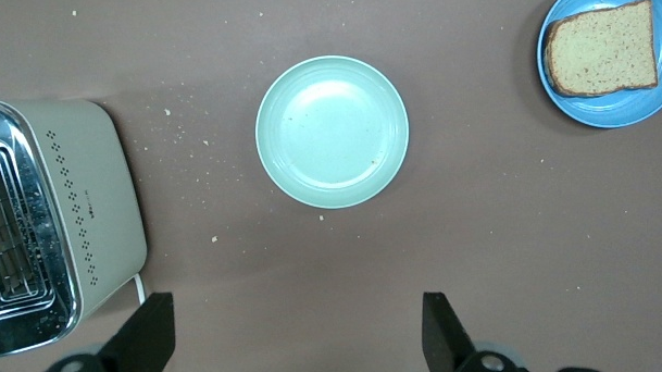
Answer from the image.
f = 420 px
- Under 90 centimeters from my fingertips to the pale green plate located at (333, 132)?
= Yes
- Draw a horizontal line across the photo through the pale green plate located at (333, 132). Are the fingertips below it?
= Yes
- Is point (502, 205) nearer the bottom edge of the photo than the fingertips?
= No
